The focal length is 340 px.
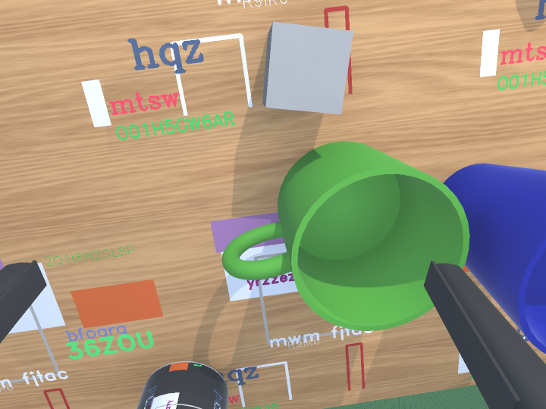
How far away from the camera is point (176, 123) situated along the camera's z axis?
210mm

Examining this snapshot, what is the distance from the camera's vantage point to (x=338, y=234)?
23.7 cm

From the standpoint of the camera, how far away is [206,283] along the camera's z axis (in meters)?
0.25

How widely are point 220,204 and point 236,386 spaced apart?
157 millimetres

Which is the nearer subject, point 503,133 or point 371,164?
point 371,164

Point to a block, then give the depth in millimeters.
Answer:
(306,67), 168 millimeters

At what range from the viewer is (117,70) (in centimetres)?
19.8

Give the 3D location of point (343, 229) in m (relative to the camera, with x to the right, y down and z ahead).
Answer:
(0.049, 0.017, 0.237)

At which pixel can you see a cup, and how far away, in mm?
(507,239), 159 mm

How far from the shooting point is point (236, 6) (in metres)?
0.19

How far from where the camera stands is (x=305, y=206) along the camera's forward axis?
16.0 centimetres

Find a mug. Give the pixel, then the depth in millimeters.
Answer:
[358, 236], 239 millimeters

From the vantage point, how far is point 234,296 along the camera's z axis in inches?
9.93

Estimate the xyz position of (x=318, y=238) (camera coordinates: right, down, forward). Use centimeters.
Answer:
(3.1, 2.3, 23.7)

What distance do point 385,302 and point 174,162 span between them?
0.15 meters

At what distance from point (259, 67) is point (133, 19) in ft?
0.24

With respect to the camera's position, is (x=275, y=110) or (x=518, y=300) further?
(x=275, y=110)

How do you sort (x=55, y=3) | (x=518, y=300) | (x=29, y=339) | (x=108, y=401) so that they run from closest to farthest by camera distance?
(x=518, y=300)
(x=55, y=3)
(x=29, y=339)
(x=108, y=401)

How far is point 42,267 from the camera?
0.23 m

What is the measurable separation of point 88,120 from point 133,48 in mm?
51
